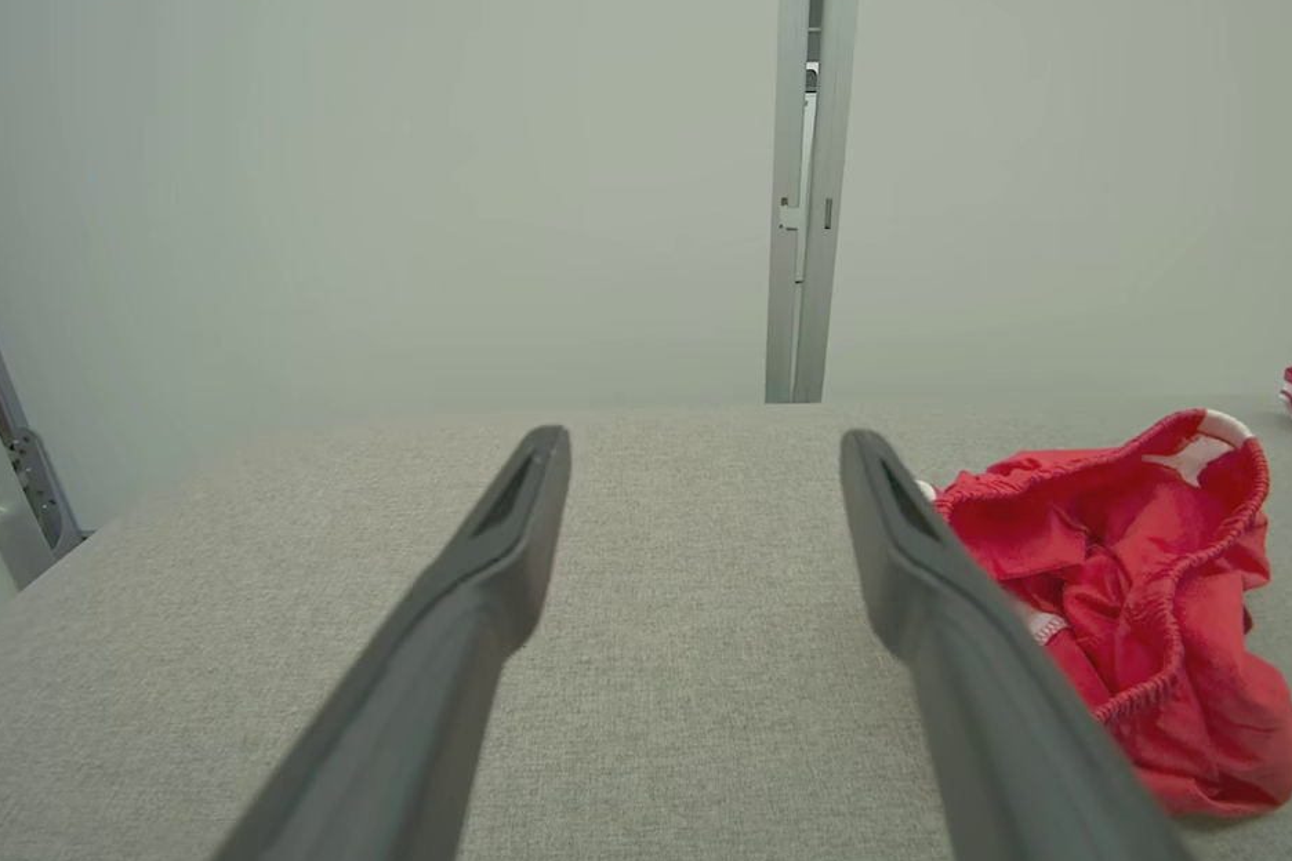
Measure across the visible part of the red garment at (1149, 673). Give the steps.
Real span ≈ 13.6 cm
Edges: (1091, 449), (1185, 811)
Apparent span = √((1185 − 1091)² + (811 − 449)²) = 374 px
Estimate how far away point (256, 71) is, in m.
0.715
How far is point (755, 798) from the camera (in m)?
0.242
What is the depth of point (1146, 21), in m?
0.717
